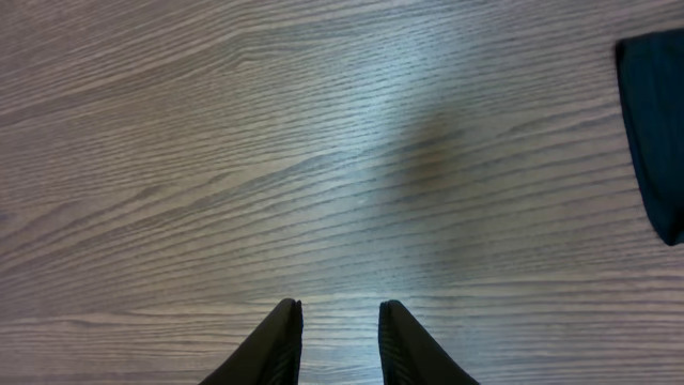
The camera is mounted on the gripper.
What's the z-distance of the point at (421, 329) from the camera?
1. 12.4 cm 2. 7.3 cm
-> 2
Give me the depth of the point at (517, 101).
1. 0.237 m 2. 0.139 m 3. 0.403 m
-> 1
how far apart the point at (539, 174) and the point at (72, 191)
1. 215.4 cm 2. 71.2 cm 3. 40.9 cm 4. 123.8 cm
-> 3
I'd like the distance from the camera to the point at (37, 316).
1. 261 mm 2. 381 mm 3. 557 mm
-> 2
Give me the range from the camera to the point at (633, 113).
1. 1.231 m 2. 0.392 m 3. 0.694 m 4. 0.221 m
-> 4
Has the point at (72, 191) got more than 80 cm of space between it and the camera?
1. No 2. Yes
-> 1
